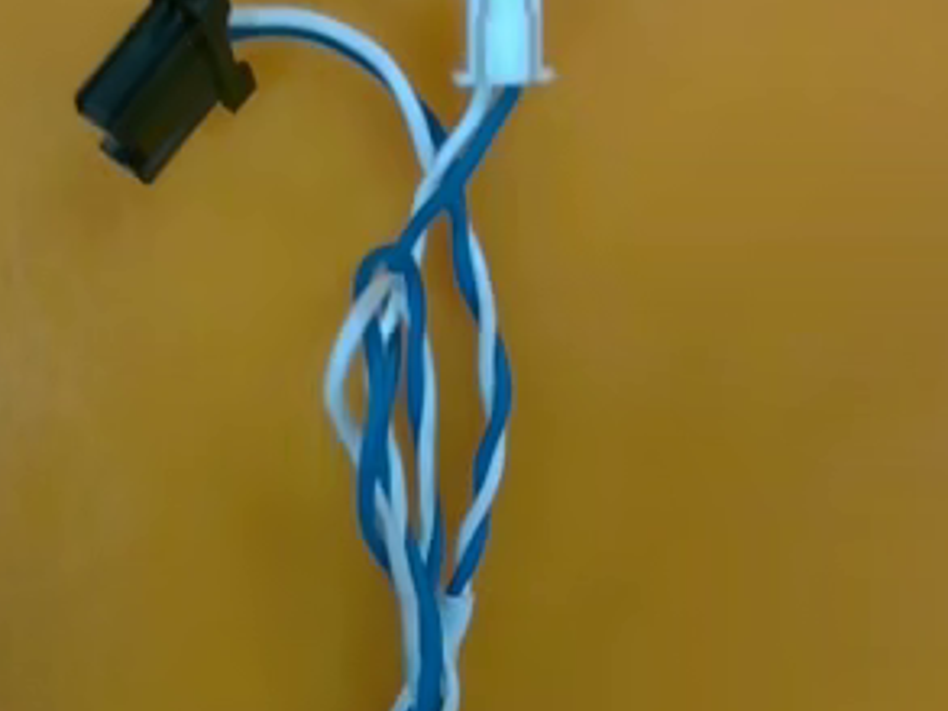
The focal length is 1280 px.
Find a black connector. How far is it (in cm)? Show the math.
Pixel: (156, 63)
Endpoints: (97, 132), (227, 1)
Apparent span = √((227 - 97)² + (132 - 1)²) = 185 px
Physical span ≈ 1.1 cm
Depth = focal length × physical span / apparent span = 1280 × 1.1 / 185 = 7.6 cm
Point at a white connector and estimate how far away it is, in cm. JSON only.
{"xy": [506, 8], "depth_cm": 7.7}
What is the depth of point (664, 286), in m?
0.091
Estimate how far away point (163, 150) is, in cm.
8.2
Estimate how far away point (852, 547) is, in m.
0.100
